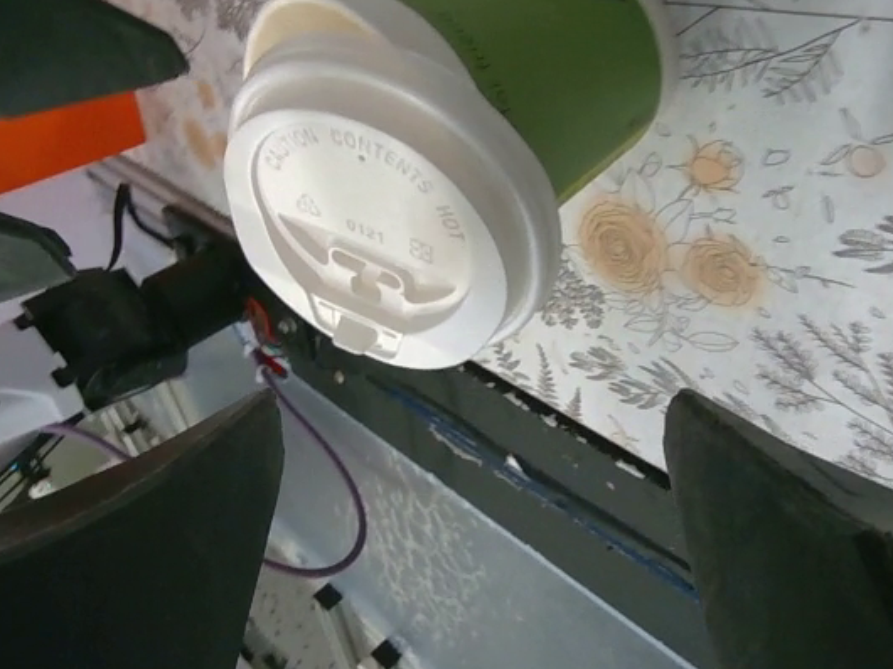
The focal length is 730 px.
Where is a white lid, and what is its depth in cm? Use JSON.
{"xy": [388, 182], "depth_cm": 15.7}
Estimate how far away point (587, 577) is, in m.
0.421
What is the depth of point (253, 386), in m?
0.694
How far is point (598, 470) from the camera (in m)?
0.367
